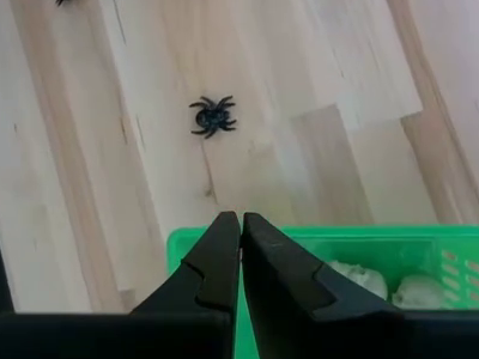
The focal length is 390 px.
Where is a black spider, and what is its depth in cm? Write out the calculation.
Location: (213, 116)
Opposite edges: (213, 100), (214, 132)
Span in pixels = √((214 − 213)² + (132 − 100)²) = 32 px
Actual span ≈ 2.1 cm
Distance = focal length × actual span ÷ span in pixels = 390 × 2.1 ÷ 32 = 25.6 cm
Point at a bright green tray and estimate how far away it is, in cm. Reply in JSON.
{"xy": [458, 254], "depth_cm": 18.4}
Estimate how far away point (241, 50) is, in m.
0.251
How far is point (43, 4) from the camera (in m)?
0.299
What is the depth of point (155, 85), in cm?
26.9
